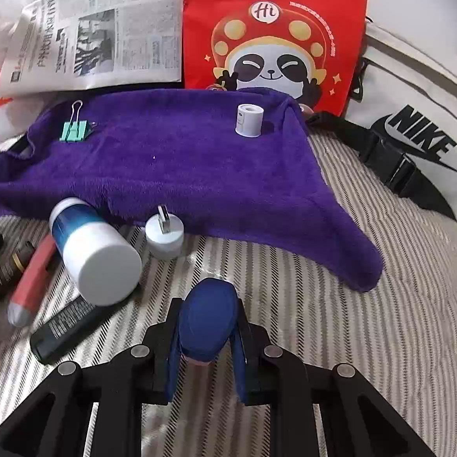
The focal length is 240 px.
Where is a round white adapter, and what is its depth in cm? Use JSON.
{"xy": [165, 236], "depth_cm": 13.7}
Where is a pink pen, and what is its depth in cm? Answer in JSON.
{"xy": [32, 279], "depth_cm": 12.9}
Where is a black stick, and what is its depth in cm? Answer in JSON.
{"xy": [65, 326], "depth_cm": 11.2}
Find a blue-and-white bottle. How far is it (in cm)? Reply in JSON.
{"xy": [94, 248], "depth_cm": 10.0}
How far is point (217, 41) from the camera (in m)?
0.22
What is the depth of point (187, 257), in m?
0.15
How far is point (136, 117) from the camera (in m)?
0.28
